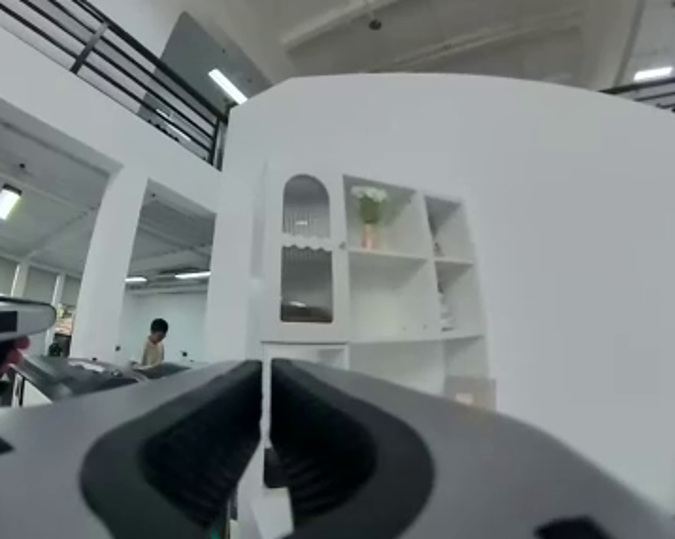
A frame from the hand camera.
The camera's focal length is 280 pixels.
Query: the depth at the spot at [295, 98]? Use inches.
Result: approx. 92.5 in
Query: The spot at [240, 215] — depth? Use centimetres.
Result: approx. 227.9 cm
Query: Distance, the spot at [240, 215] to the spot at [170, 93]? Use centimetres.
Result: approx. 146.7 cm
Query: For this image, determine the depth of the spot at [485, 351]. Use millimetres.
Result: approx. 1282 mm
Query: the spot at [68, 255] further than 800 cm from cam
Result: no
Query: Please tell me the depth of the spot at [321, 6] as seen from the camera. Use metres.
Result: approx. 3.753 m
